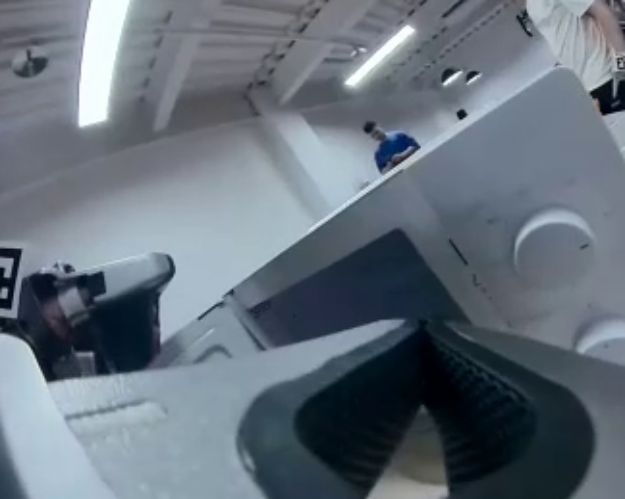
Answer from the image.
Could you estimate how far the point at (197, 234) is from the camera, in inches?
103.7 inches.
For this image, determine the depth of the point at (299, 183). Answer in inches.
128.8 inches.
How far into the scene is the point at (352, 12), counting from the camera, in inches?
81.9 inches.
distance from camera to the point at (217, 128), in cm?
292.8 centimeters.
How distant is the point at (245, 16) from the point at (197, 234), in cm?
184.1 centimeters.
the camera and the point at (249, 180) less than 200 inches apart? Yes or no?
Yes.
